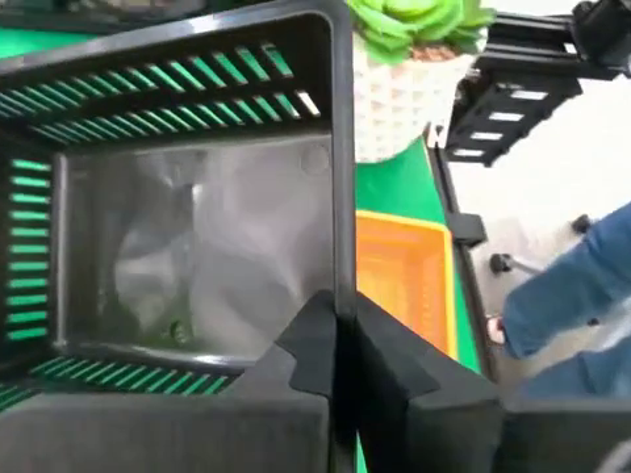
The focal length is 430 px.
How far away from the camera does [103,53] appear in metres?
0.119

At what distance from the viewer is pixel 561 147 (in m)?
1.540

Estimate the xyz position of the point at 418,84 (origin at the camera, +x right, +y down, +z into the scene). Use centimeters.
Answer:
(7.2, -10.7, 30.2)

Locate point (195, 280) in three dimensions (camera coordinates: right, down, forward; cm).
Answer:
(-4.9, 1.8, 16.9)

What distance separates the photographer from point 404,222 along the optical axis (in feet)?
1.034

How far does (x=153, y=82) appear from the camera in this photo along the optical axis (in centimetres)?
13.3

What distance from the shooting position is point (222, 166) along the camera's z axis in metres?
0.169

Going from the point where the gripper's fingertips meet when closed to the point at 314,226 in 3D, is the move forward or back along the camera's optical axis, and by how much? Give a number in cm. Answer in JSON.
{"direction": "forward", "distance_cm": 4.6}

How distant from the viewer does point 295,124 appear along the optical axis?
15.6cm

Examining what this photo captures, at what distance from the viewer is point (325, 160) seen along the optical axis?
0.156 metres

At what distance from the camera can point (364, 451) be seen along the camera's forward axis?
85 mm

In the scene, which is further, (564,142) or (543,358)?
(564,142)

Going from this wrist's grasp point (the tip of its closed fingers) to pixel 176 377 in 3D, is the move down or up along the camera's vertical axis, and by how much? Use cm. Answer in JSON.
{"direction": "down", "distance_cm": 3.4}

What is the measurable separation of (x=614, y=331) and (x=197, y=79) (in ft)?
4.640

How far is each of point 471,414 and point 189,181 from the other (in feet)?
0.495

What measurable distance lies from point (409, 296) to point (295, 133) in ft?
0.725

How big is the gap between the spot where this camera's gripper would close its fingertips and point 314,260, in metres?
0.047

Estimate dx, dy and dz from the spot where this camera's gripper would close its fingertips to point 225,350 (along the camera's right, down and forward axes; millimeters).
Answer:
(-41, 24, 55)

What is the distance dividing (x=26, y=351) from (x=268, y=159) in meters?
0.132

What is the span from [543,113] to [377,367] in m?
0.588

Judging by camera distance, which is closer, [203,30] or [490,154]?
[203,30]

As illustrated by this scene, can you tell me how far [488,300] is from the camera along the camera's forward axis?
4.107ft

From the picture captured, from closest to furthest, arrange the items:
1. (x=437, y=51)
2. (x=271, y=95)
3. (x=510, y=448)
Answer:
(x=510, y=448), (x=271, y=95), (x=437, y=51)

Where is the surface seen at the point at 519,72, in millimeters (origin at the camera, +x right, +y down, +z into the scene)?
(235, -189, 498)

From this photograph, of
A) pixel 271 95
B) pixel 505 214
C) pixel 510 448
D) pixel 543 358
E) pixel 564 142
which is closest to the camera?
pixel 510 448

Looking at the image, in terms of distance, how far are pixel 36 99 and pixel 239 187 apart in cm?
7.8

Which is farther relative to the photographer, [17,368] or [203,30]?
[17,368]
